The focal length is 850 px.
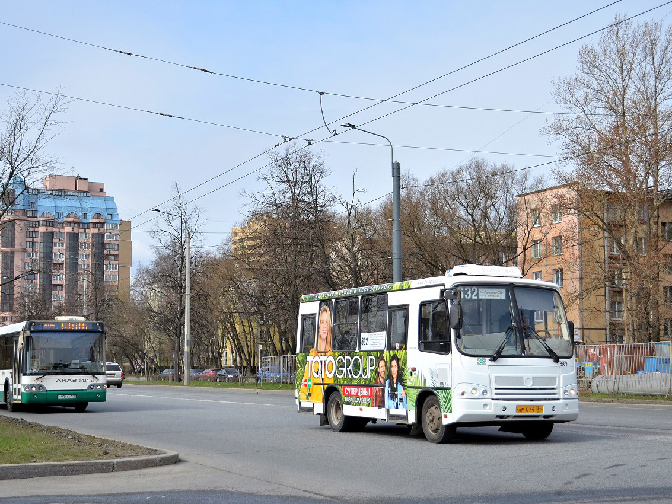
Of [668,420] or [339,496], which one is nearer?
[339,496]

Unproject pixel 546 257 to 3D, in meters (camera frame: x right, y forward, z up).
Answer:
(12.39, 50.14, -0.33)

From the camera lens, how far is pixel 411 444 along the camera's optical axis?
1386 centimetres

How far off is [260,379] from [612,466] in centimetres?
3899

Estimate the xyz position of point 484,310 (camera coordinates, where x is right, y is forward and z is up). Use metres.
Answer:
(2.39, 13.69, -0.95)

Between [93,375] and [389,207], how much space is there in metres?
31.2

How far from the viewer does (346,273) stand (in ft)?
149

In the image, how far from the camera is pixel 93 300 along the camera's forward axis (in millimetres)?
78370

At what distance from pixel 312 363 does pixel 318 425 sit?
1601 mm

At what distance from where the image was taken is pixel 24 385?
79.7 feet

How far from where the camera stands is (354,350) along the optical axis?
16.5 meters

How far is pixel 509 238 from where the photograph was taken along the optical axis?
5382 centimetres

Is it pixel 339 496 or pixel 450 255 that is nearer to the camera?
pixel 339 496

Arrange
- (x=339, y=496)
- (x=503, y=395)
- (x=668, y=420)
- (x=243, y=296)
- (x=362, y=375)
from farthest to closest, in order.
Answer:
(x=243, y=296)
(x=668, y=420)
(x=362, y=375)
(x=503, y=395)
(x=339, y=496)

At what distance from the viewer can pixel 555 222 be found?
5221 cm

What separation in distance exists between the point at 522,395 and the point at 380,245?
36.8 meters

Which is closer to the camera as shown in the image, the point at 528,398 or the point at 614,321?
the point at 528,398

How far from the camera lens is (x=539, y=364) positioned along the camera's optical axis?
536 inches

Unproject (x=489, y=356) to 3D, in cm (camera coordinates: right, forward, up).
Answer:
(241, 1340, -164)

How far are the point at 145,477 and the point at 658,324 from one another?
3479cm

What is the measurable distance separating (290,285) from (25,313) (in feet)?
106

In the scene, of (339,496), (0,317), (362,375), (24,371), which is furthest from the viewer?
(0,317)

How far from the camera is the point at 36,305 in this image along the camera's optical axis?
66.9m
